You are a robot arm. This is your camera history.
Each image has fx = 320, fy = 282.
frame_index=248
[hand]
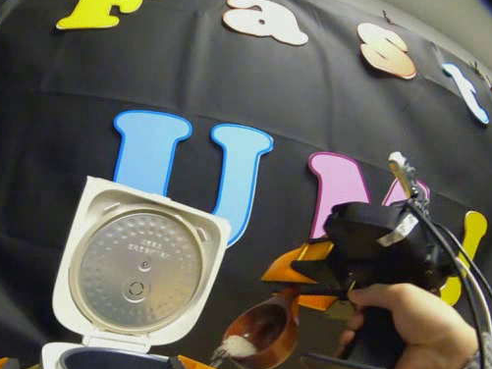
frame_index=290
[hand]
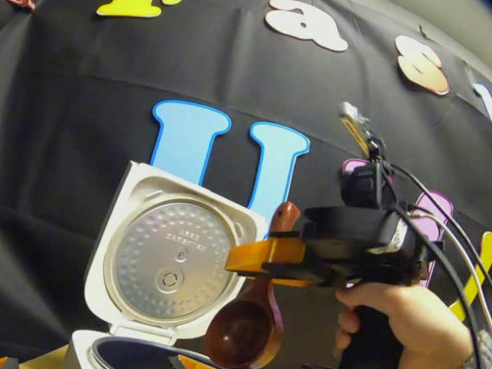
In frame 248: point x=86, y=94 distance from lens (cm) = 61.3
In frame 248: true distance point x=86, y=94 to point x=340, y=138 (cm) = 57.9
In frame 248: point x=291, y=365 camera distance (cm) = 61.4
